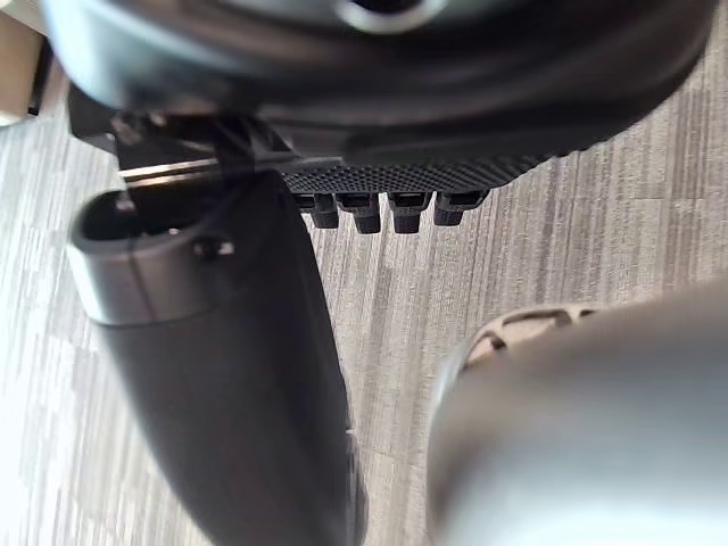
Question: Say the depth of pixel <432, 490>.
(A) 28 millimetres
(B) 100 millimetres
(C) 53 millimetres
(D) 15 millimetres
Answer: (B)

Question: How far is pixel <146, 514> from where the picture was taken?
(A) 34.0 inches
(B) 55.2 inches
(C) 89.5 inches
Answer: (A)

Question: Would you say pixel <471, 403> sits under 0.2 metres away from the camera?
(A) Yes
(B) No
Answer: (A)

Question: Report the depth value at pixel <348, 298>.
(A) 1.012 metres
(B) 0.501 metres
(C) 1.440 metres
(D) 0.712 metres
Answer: (D)

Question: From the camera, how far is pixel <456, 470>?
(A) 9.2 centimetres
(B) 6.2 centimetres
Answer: (A)

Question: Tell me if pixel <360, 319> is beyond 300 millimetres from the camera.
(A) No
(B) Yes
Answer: (B)

